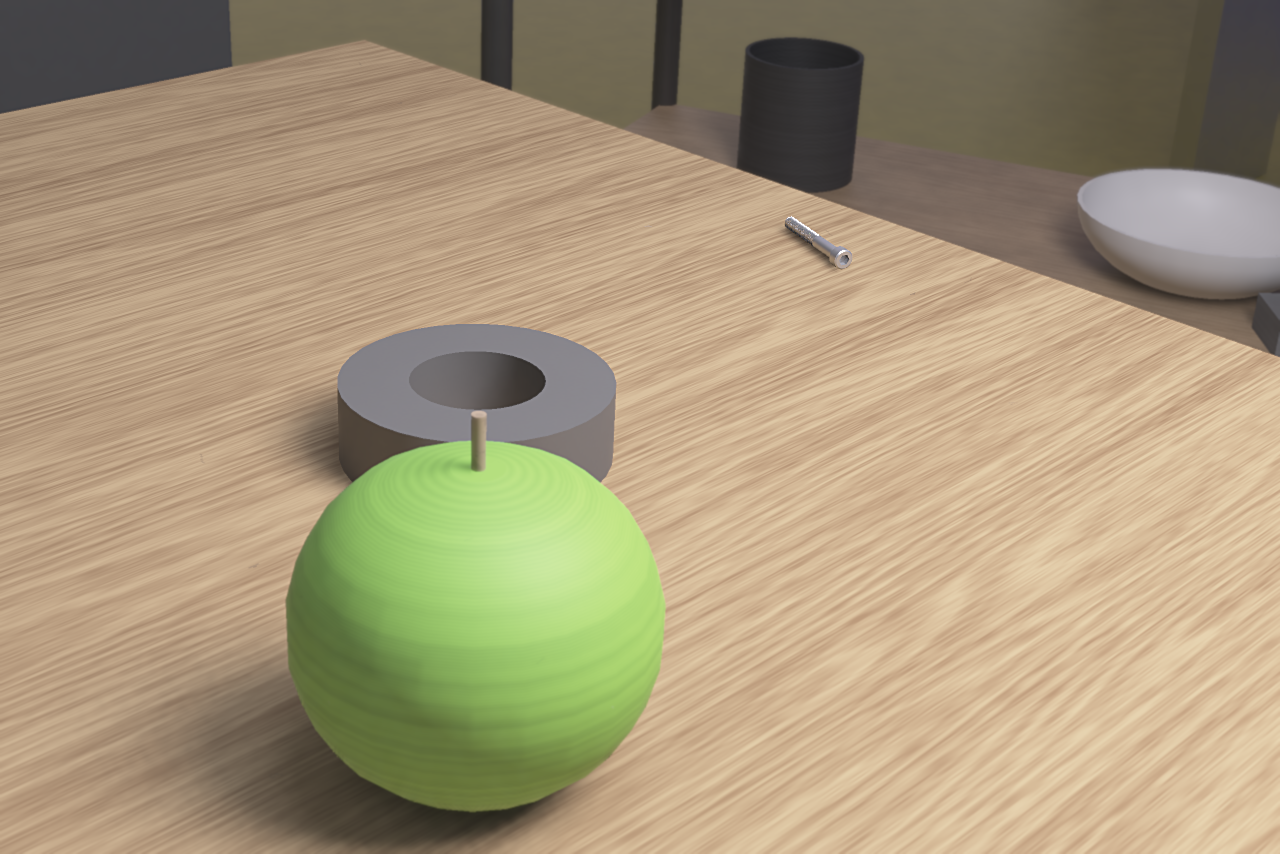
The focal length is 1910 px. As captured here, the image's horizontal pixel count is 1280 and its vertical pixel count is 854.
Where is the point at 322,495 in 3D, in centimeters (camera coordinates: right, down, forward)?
(-7.2, 1.6, 43.3)

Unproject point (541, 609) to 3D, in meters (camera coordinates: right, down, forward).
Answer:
(-0.016, 0.029, 0.304)

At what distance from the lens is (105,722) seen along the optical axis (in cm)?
35.3

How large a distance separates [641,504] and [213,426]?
0.108 m

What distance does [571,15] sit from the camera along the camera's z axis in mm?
4145

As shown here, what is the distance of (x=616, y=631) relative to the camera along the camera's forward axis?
1.022 feet

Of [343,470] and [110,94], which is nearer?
[343,470]

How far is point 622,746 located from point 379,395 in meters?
0.121

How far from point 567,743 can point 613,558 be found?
0.102ft

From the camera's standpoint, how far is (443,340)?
1.530 feet

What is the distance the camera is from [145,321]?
51.4cm

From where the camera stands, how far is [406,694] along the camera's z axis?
0.993ft

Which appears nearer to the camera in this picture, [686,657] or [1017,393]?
[686,657]

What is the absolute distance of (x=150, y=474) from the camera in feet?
1.437

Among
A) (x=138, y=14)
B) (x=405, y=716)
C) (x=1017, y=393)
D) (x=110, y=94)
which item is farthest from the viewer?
(x=138, y=14)

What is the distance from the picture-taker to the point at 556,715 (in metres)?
0.307

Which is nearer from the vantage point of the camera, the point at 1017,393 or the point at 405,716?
the point at 405,716

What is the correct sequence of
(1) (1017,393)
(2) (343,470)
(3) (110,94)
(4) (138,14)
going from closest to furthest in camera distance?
1. (2) (343,470)
2. (1) (1017,393)
3. (3) (110,94)
4. (4) (138,14)

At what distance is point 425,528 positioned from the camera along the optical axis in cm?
30.8

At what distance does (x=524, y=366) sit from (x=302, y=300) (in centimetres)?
10.1

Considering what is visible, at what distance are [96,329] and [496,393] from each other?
4.67 inches

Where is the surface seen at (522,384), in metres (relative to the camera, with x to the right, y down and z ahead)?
(-0.028, -0.010, 0.462)

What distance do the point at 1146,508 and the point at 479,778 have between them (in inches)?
7.96
